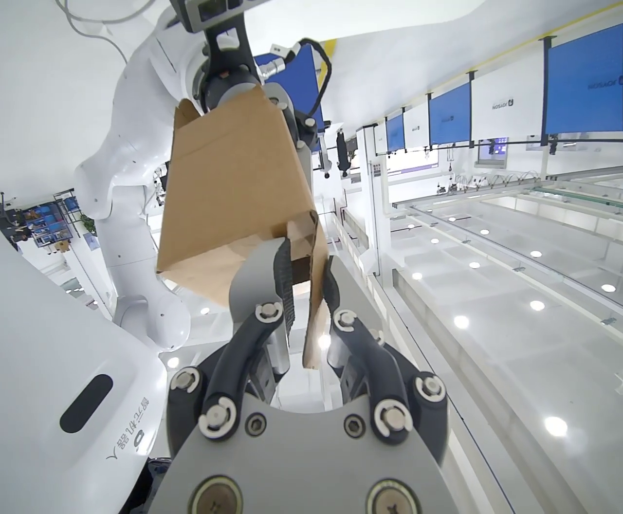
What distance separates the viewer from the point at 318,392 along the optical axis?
486.2cm

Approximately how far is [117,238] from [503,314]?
5.539 m

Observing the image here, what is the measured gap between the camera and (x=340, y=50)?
6.715 ft

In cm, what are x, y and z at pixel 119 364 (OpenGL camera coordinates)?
(-23.5, -12.8, -28.6)

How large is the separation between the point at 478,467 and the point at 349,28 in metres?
4.420

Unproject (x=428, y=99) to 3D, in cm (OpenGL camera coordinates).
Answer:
(229.1, 301.9, -410.0)

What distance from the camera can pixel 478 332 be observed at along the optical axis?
4.045 meters

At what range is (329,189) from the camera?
28.442 ft

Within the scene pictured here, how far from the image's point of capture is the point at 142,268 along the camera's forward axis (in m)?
0.446

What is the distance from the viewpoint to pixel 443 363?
165.96 inches

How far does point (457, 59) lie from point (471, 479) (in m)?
5.250

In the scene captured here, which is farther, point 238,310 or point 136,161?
point 136,161

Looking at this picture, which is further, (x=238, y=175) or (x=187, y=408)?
(x=238, y=175)

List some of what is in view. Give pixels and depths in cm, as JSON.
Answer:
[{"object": "carton", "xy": [232, 184], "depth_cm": 12.4}]

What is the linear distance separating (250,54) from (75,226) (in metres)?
7.484

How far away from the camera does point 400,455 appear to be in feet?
0.173

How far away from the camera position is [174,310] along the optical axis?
0.476m

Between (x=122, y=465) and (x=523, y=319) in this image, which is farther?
(x=523, y=319)
